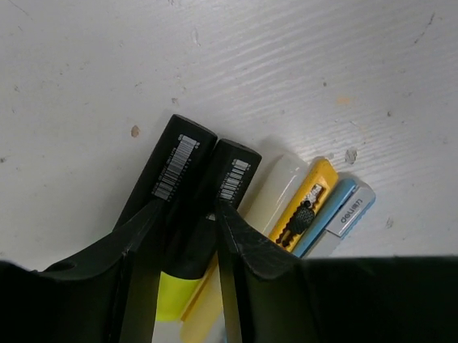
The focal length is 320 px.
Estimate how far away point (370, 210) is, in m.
0.17
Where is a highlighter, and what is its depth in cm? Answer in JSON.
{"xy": [232, 166], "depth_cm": 14.6}
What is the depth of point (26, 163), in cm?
16.0
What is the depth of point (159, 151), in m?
0.15
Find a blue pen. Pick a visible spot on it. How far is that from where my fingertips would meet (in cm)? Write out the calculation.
Where the fingertips would meet: at (188, 204), depth ~ 14.9 cm
Blue pen: at (353, 197), depth ~ 15.3 cm
Forward = object depth - fingertip depth = 15.3 - 14.9 = 0.4 cm
Right of the fingertips ~ 7.9 cm
Down from the fingertips ~ -0.3 cm
Distance = sqrt(forward**2 + right**2 + down**2) = sqrt(0.4**2 + 7.9**2 + (-0.3)**2) = 7.9 cm
